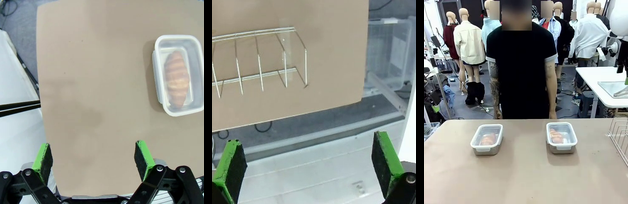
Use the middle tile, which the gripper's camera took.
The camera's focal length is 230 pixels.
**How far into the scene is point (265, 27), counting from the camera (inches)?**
about 15.7 inches

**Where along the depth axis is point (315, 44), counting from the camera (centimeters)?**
about 44.7 centimeters

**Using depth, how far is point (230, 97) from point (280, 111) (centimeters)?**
about 11.6 centimeters

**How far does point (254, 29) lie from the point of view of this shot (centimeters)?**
about 39.6 centimeters

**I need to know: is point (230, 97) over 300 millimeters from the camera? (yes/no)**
yes

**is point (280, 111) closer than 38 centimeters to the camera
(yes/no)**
no

